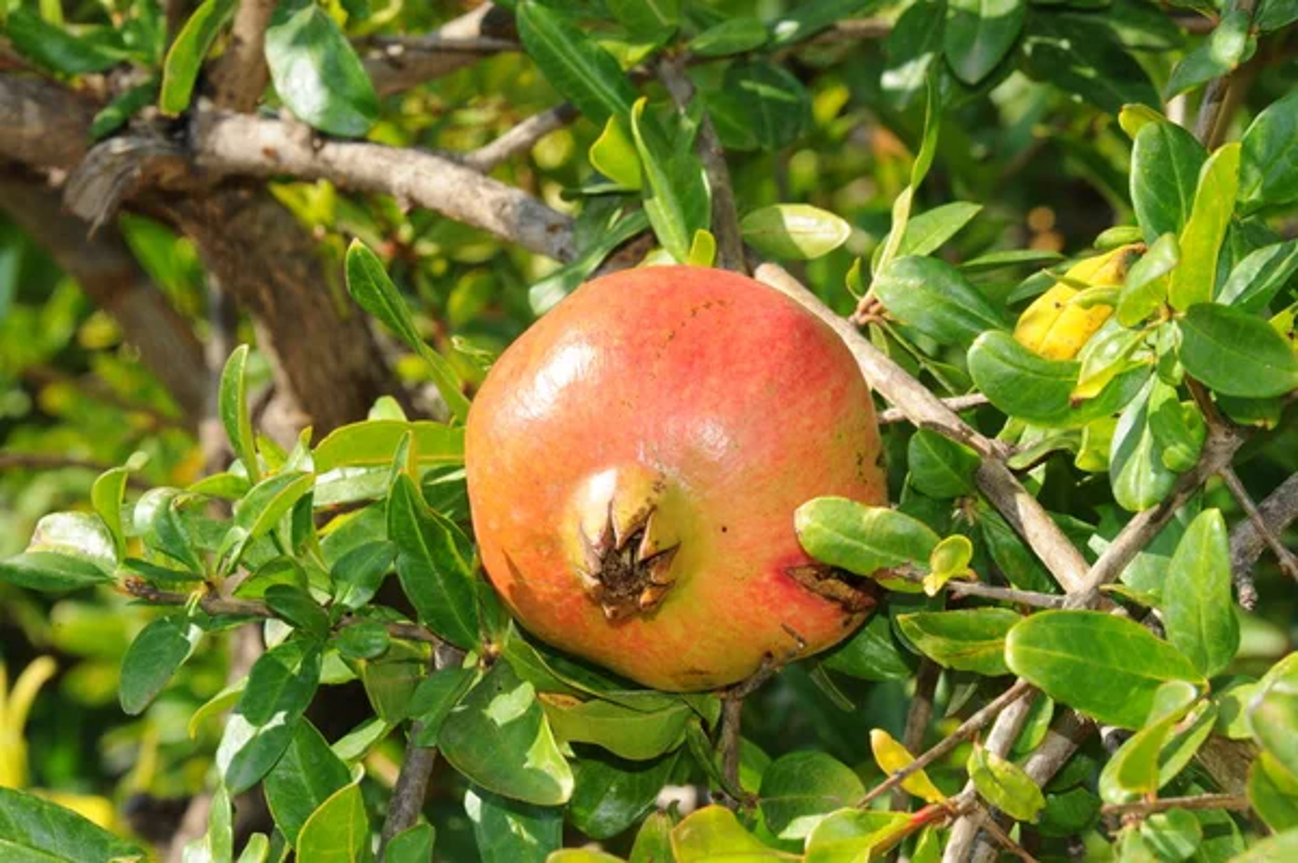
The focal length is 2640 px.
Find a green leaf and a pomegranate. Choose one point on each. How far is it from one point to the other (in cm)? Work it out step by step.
Green leaf: pixel (1095, 662), depth ~ 53.2 cm
Pomegranate: pixel (669, 474), depth ~ 57.3 cm
Gap across the image ~ 9.3 cm
Depth gap = 57.3 - 53.2 = 4.1 cm
Distance = sqrt(gap across the image**2 + depth gap**2) = sqrt(9.3**2 + 4.1**2) = 10.2 cm
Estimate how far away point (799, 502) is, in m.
0.581
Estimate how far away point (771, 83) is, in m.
0.851
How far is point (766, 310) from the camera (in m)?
0.601
